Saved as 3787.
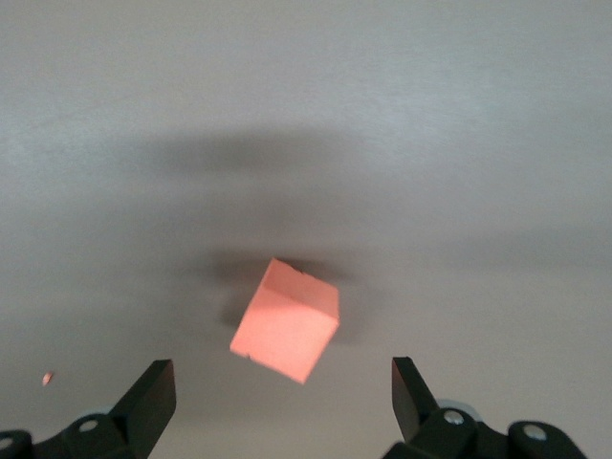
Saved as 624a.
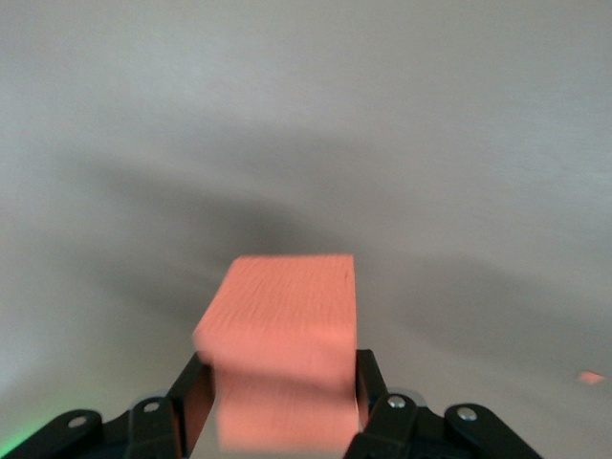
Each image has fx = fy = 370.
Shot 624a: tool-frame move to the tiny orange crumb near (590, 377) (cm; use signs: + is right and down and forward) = [24.4, 7.6, 12.7]
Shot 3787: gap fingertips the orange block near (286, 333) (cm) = 10.9
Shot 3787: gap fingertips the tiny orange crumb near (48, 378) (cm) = 34.3
